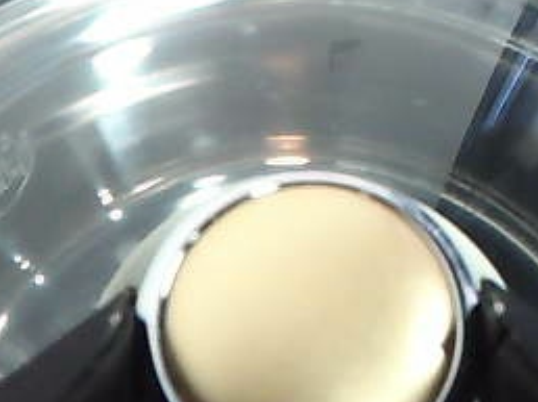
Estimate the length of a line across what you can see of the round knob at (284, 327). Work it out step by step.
Actual span ≈ 3.4 cm
Edges: (163, 327), (455, 327)
Span in pixels = 455 - 163 = 292 px
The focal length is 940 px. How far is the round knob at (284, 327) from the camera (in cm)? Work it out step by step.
Depth = focal length × actual span / span in pixels = 940 × 3.4 / 292 = 10.9 cm
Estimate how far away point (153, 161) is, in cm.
25.3
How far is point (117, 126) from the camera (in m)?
0.243
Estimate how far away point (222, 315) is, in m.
0.112
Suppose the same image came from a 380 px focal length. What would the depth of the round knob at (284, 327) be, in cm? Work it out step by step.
Depth = focal length × actual span / span in pixels = 380 × 3.4 / 292 = 4.4 cm
